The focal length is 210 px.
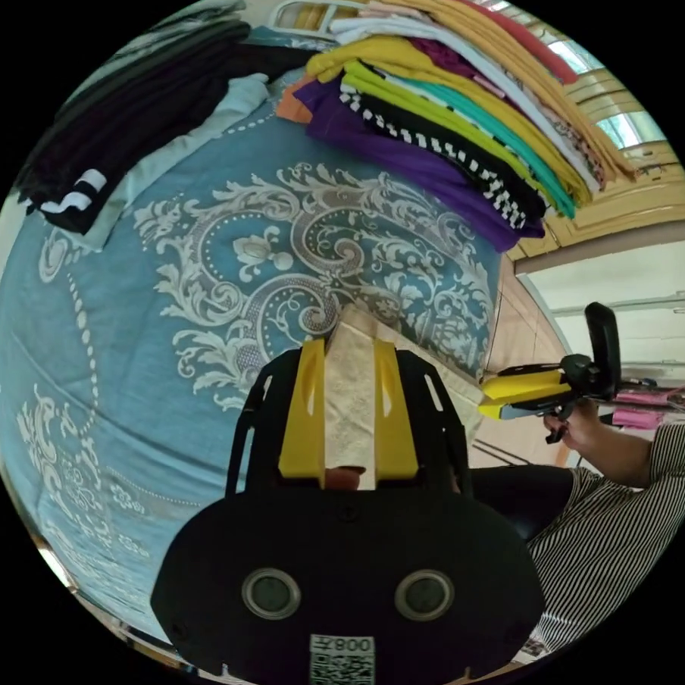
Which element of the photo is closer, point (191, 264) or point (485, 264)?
point (191, 264)

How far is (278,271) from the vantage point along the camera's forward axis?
255 mm

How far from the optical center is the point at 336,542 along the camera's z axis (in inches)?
1.50

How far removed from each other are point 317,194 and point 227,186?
0.430 ft

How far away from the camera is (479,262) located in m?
0.355

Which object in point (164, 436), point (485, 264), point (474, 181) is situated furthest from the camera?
point (485, 264)

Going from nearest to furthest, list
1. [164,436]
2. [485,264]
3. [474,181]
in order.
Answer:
[164,436]
[474,181]
[485,264]

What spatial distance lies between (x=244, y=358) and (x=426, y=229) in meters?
0.348

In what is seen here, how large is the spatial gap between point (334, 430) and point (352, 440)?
0.031 meters

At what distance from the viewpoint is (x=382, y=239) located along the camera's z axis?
29.7cm

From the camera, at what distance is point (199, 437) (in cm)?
22.2

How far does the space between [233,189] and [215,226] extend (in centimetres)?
6.4

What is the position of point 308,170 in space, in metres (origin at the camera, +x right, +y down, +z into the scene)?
(-0.053, -0.262, 0.263)

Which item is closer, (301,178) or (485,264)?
(301,178)

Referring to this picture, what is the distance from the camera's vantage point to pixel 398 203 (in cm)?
30.7

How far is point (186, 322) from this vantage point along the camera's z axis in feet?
0.722

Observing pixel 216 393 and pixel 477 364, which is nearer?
pixel 216 393

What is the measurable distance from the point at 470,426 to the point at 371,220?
0.387 meters

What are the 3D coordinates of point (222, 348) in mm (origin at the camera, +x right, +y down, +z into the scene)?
(-145, 6, 235)

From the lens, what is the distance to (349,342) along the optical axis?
27.0cm

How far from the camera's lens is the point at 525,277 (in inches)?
57.93

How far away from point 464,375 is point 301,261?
12.30 inches

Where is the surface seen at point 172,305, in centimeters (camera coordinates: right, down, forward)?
(-21.2, -4.8, 21.4)
